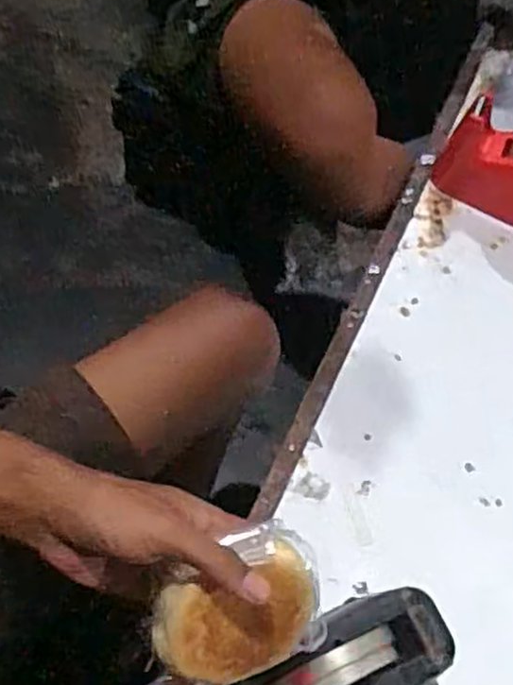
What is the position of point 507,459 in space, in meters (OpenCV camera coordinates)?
(0.244, 0.115, 0.698)

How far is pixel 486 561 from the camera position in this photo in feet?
2.127

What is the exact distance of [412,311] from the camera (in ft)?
2.557

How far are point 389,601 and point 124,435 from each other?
25.0 centimetres

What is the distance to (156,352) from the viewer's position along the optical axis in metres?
0.581

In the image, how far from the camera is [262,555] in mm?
389

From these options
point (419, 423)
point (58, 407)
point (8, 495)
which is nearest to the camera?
point (8, 495)

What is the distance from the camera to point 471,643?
610 millimetres

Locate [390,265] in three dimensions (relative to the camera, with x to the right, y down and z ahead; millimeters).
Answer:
(145, -81, 800)

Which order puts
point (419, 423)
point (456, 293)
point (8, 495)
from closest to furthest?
1. point (8, 495)
2. point (419, 423)
3. point (456, 293)

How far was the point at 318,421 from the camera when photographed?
0.705 metres

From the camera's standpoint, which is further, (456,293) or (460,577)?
(456,293)

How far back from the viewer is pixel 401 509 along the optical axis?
2.195 feet

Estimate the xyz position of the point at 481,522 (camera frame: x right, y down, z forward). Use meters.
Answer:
(0.212, 0.170, 0.668)

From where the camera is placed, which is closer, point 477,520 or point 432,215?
point 477,520

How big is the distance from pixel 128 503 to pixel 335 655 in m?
0.216

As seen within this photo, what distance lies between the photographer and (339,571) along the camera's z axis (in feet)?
2.086

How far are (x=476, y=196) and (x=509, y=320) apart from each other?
0.508ft

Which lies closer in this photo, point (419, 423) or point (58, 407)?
point (58, 407)

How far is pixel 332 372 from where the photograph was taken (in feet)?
2.414

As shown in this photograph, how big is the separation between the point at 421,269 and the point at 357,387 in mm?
163

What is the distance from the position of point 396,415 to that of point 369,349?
0.247 ft

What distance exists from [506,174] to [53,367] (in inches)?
20.96
